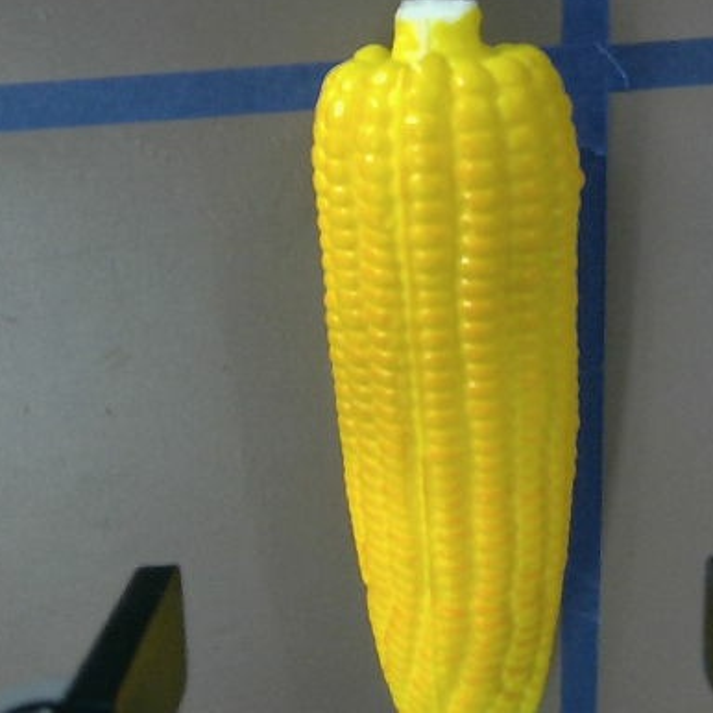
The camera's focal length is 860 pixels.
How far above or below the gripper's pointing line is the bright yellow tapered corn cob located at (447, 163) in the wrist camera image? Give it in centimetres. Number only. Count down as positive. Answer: -7.7
